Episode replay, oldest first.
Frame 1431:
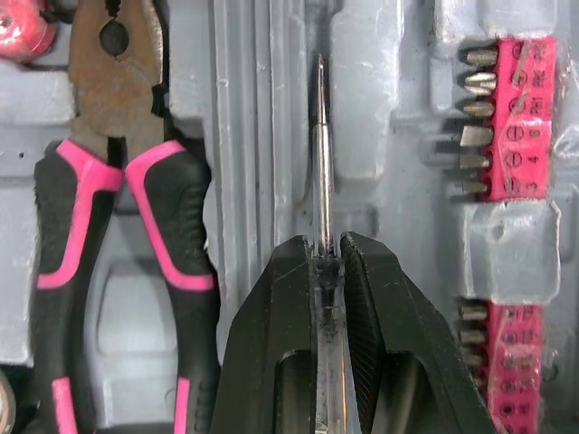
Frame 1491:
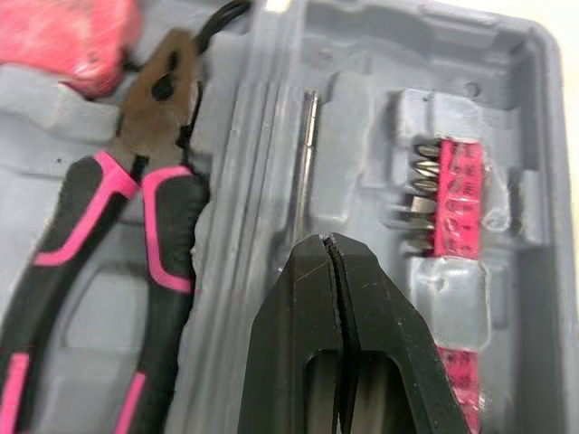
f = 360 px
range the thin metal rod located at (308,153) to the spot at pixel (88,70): 8.8cm
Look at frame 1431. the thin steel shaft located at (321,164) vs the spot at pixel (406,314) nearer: the spot at pixel (406,314)
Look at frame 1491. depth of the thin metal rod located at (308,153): 13.5cm
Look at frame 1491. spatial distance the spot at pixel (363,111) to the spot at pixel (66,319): 13.0cm
